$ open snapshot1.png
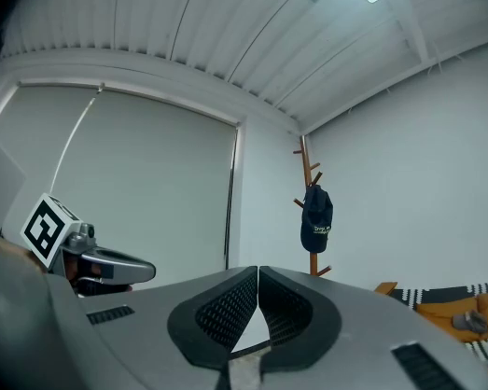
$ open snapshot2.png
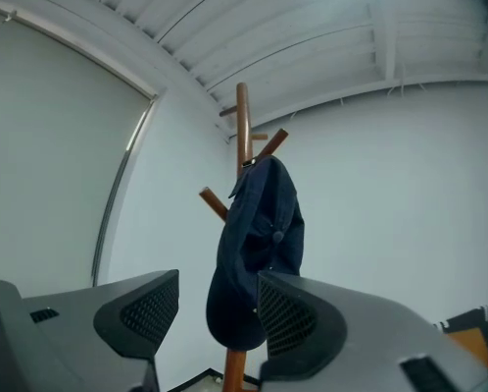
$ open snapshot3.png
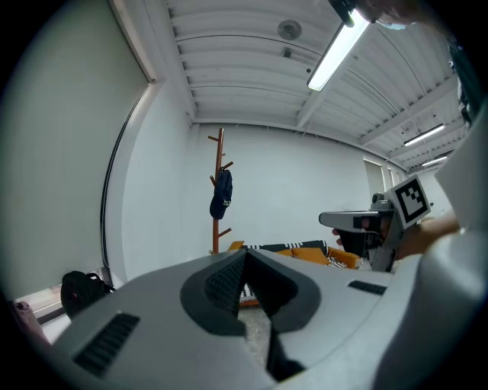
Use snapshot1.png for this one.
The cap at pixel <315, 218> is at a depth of 50 centimetres.
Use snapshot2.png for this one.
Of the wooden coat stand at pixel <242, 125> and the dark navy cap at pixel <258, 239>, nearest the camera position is the dark navy cap.
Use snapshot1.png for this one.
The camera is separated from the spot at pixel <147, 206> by 114 centimetres.
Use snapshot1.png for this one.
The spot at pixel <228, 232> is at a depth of 140 centimetres.
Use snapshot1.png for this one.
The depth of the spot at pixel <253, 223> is 130 centimetres.
